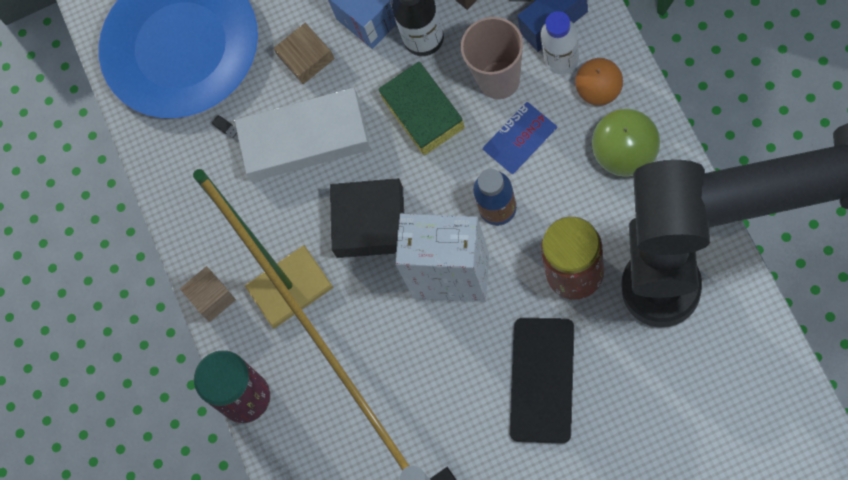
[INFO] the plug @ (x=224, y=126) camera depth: 6.7 ft
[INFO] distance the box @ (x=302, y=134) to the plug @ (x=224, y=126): 0.4 ft
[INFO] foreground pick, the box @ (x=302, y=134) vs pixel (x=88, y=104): the box @ (x=302, y=134)
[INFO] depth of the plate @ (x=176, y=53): 6.8 ft
